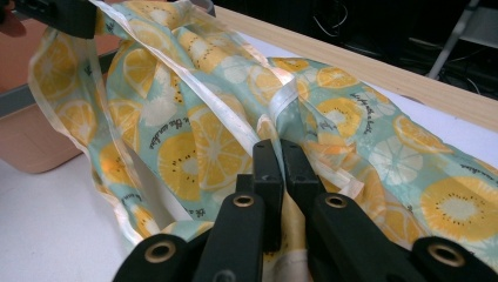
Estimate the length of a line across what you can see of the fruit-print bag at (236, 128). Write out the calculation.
True size ≈ 31.0 cm
Edge pixels: (47, 116), (439, 141)
Apparent size = √((439 − 47)² + (141 − 116)²) = 393 px
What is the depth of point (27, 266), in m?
0.195
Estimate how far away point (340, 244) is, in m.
0.054
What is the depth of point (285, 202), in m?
0.080
